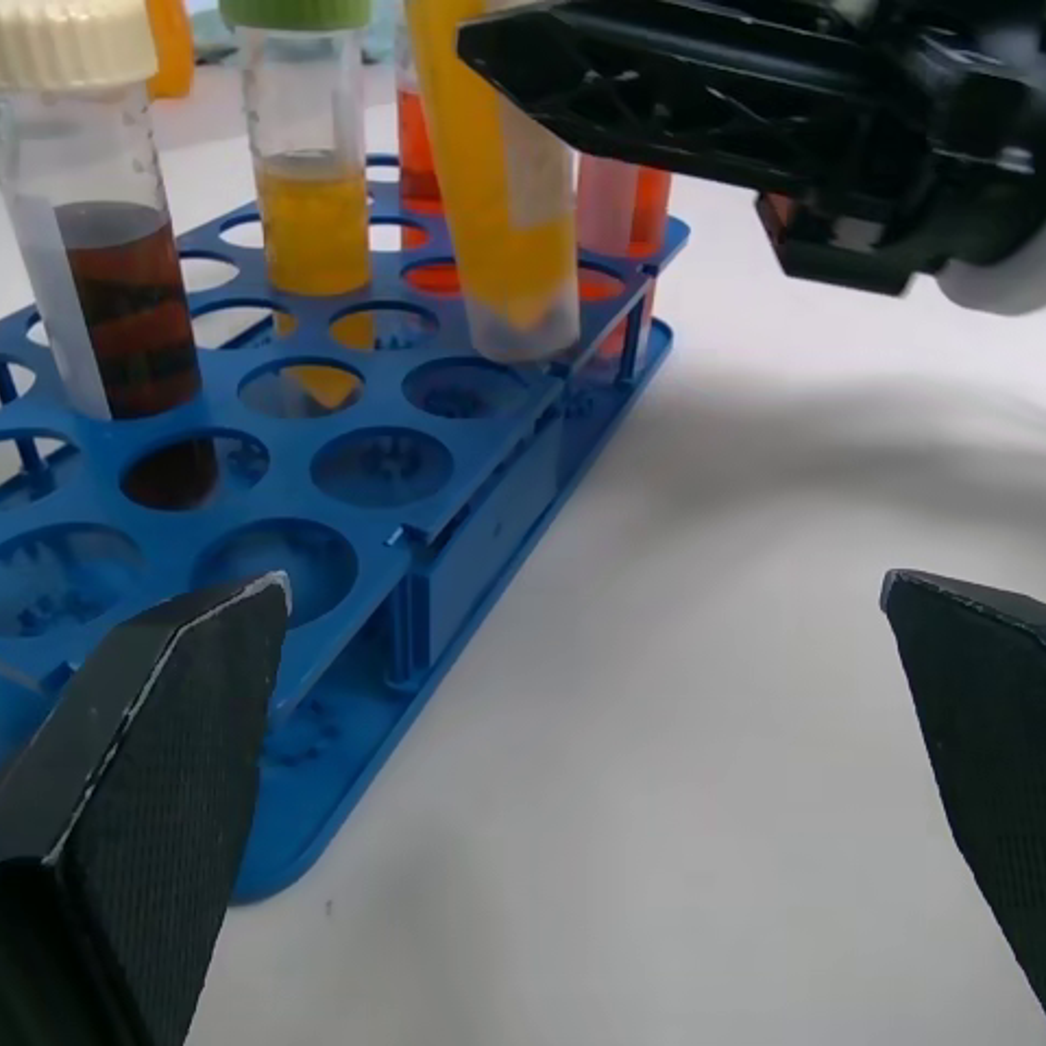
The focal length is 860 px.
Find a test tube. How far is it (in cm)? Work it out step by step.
Pixel: (504, 168)
Edges: (440, 187), (570, 160)
Size in the image = sqrt((570 - 440)**2 + (187 - 160)**2) = 133 px
True size ~ 3.0 cm
Distance = focal length * true size / size in the image = 860 * 3.0 / 133 = 19.4 cm
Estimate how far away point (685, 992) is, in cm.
13.6
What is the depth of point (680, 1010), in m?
0.134
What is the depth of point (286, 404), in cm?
20.8
